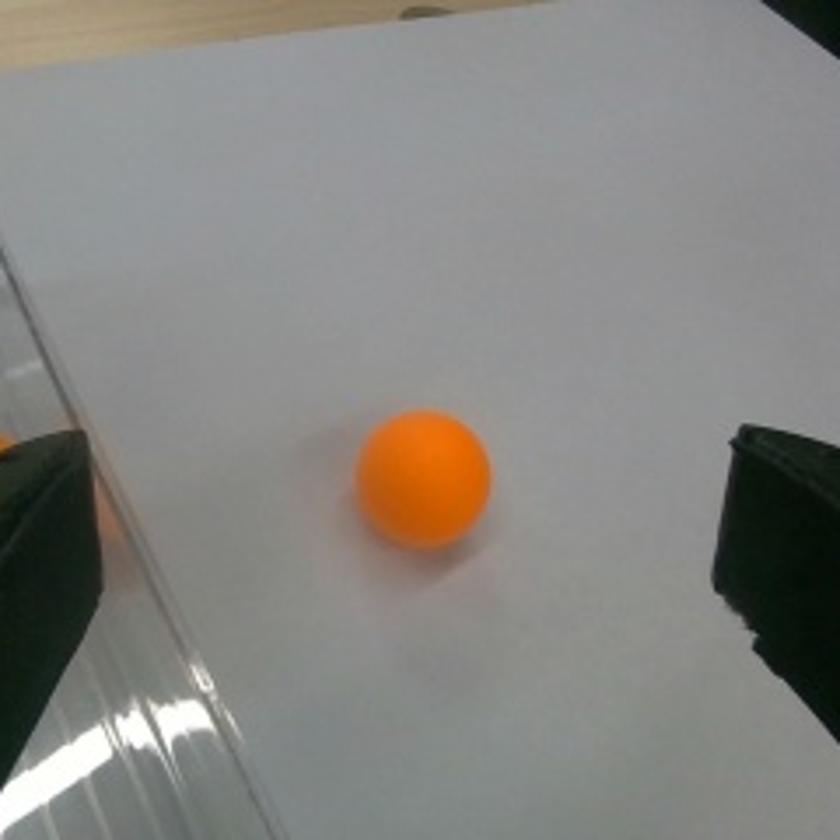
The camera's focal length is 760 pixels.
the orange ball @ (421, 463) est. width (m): 0.037
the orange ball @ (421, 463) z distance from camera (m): 0.212
